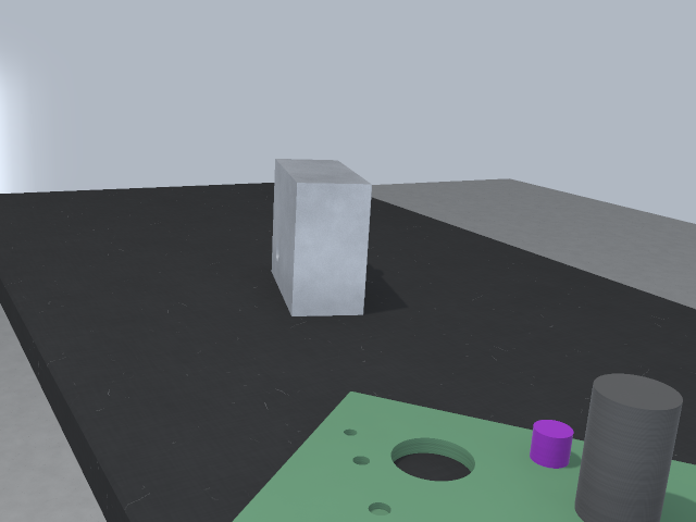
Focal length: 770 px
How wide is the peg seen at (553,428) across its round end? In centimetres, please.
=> ~2.0 centimeters.
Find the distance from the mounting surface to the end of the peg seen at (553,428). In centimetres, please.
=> ~1.7 centimeters.
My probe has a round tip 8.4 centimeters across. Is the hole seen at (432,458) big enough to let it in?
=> No.
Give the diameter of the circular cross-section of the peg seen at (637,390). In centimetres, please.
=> ~3.6 centimeters.
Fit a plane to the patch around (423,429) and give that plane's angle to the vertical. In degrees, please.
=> ~90°.
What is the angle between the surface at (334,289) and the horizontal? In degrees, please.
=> ~90°.
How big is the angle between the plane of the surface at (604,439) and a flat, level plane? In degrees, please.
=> ~90°.
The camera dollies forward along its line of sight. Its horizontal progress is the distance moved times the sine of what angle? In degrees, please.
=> ~75°.
